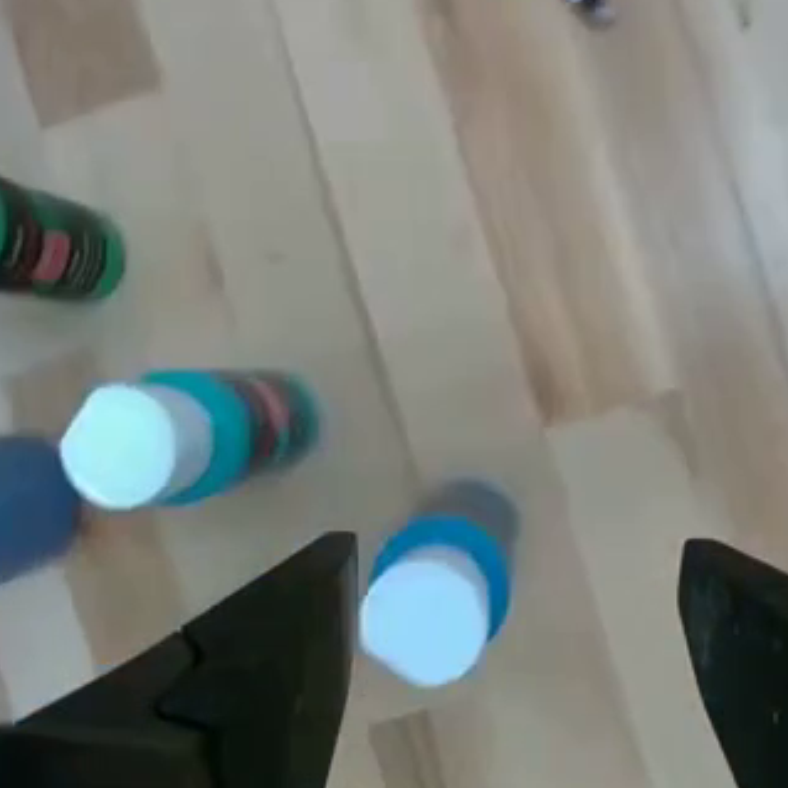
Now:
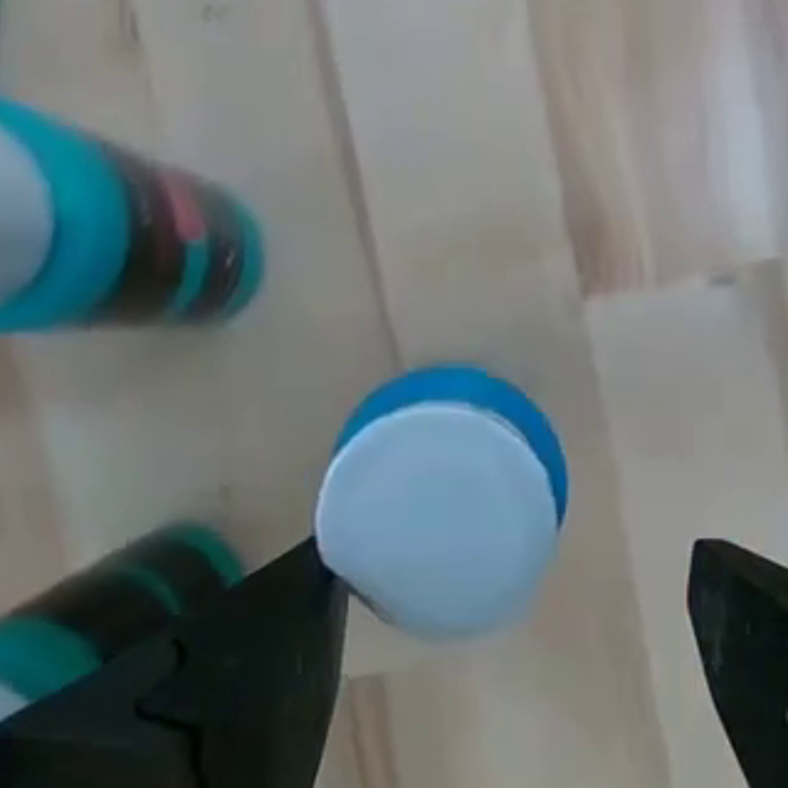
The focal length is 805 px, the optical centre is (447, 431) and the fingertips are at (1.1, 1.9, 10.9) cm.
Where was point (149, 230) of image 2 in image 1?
[261, 428]
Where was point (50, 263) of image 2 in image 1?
[212, 462]
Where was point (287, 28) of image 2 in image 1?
[326, 264]
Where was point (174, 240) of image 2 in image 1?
[273, 428]
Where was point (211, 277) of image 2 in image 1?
[291, 442]
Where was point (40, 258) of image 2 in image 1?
[208, 461]
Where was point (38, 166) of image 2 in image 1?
[204, 409]
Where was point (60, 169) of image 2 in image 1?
[214, 406]
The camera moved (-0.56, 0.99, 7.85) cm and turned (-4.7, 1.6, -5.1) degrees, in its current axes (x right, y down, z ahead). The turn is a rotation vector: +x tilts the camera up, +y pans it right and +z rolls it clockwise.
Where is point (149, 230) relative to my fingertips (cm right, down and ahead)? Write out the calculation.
In image 1: (261, 428)
Lens distortion: small
Without the rotation = (261, 428) rotated by (4.7, -1.6, 5.1) degrees = (240, 344)
Disparity in y = 344 - 230 = 114 px
Pixels from centre = 344 - 431 = -87 px
Depth = (focal length * move down - pixels from centre * move ahead) / disparity = (805 * 0.99 - (-87) * 7.85) / 114 = (796.95 - (-682.95)) / 114 = 1479.9 / 114 = 13.0 cm
Right of the camera = (x - centre x) * depth / focal length = (149 - 447) * 13.0 / 805 = -4.8 cm
Down from the camera = (y - centre y) * depth / focal length = (230 - 431) * 13.0 / 805 = -3.2 cm
Offset = (right, down, depth) - fingertips = (-4.8, -3.2, 13.0) - (1.1, 1.9, 10.9) = (-5.9, -5.1, 2.1) cm
Between the fingers? no
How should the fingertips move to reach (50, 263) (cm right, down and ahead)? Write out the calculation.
In image 1: (212, 462)
Lens distortion: small
Without the rotation = (212, 462) rotated by (4.7, -1.6, 5.1) degrees = (188, 374)
Disparity in x = 188 - 50 = 138 px
Pixels from centre = 188 - 447 = -259 px
Depth = (focal length * move right - pixels from centre * move ahead) / disparity = (805 * (-0.56) - (-259) * 7.85) / 138 = (-450.8 - (-2033.15)) / 138 = 1582.35 / 138 = 11.5 cm
Right of the camera = (x - centre x) * depth / focal length = (50 - 447) * 11.5 / 805 = -5.7 cm
Down from the camera = (y - centre y) * depth / focal length = (263 - 431) * 11.5 / 805 = -2.4 cm
Offset = (right, down, depth) - fingertips = (-5.7, -2.4, 11.5) - (1.1, 1.9, 10.9) = (-6.8, -4.3, 0.6) cm
Between the fingers? no
